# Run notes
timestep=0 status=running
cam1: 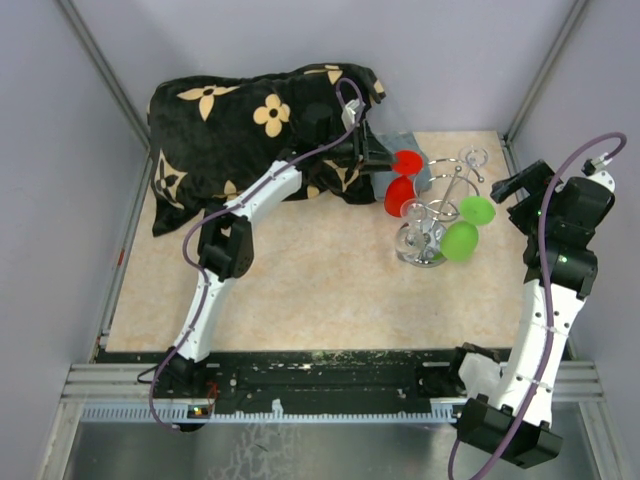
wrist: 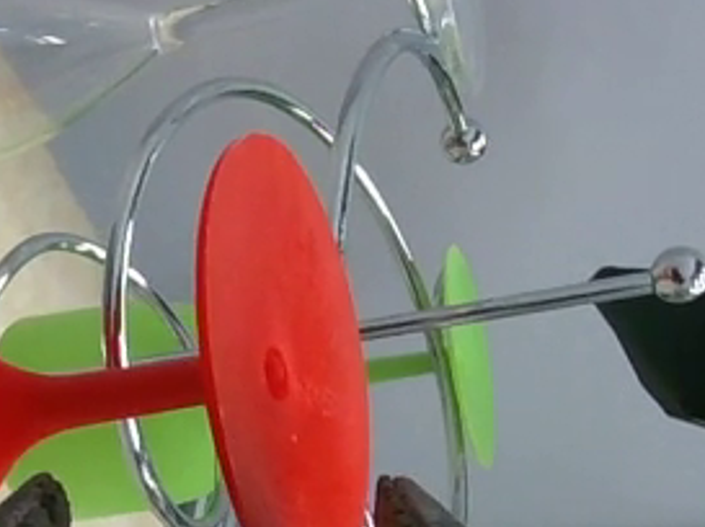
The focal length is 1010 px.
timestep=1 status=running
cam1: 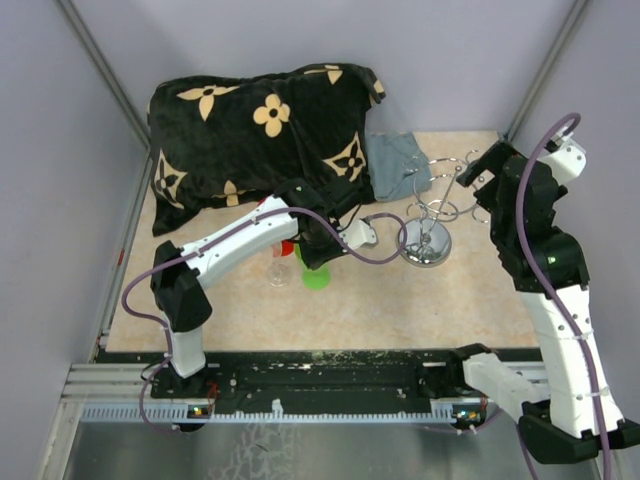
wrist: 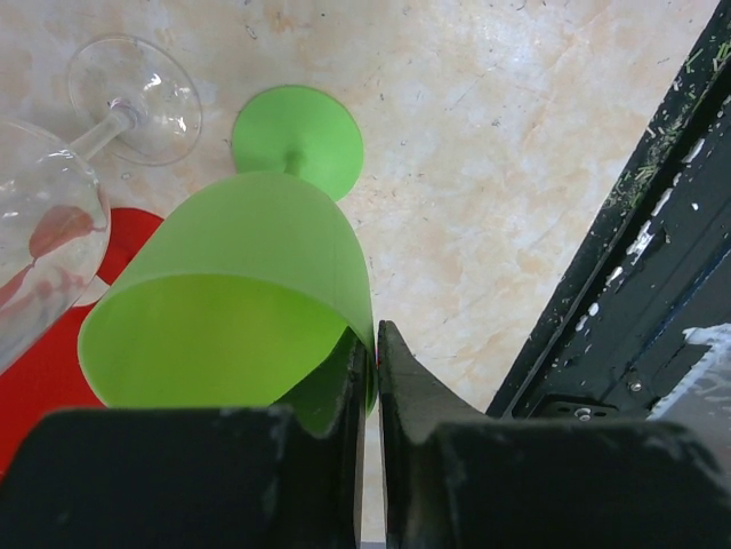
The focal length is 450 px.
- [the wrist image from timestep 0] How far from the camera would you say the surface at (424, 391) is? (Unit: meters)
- 0.777 metres
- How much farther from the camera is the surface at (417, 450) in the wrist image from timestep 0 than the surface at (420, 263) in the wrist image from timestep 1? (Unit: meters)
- 0.519 metres
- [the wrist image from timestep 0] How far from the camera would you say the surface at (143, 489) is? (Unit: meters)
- 0.237 metres
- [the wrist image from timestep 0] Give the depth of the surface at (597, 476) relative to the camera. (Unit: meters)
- 0.828 metres
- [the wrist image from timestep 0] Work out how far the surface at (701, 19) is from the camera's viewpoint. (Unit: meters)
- 0.574 metres
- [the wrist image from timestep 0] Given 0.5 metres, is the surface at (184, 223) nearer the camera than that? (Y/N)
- N
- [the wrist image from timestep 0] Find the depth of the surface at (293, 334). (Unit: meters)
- 0.169 metres
